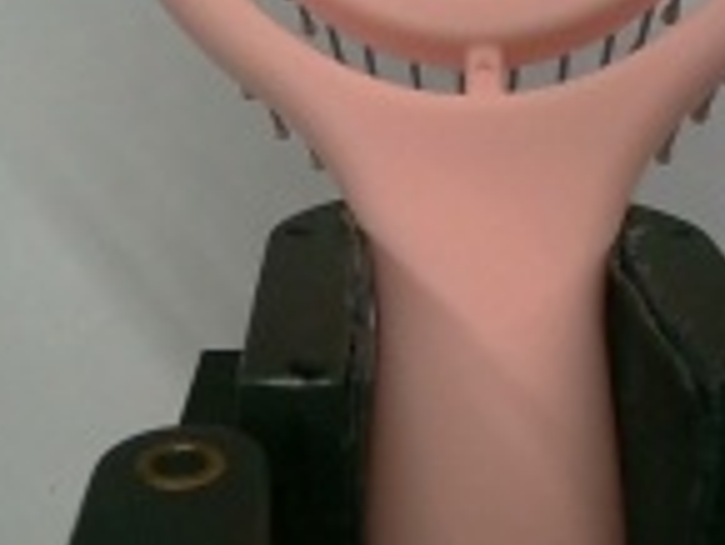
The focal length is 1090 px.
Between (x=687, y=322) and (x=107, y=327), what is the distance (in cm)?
11.1

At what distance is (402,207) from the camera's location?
77 mm

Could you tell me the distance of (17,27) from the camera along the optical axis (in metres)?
0.190

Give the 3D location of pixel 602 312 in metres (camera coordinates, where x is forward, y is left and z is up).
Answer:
(0.079, -0.018, -0.003)

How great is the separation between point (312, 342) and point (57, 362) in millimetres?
103

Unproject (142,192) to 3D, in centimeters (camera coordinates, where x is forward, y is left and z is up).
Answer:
(17.4, 3.5, 1.3)

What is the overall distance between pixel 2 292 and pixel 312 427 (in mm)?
114

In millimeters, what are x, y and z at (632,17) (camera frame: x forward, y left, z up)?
(76, -19, 18)

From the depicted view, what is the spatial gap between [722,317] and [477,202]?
0.018m

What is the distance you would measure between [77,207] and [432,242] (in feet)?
0.358

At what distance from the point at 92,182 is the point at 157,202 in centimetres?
1.2

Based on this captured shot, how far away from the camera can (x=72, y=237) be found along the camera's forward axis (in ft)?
0.563

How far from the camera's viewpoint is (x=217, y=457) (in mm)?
67

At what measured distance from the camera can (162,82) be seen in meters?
0.183

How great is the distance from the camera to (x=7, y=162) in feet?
0.584

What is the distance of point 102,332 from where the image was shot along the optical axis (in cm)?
16.4

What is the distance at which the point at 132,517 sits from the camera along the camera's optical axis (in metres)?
0.061

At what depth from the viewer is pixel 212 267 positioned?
16.8cm
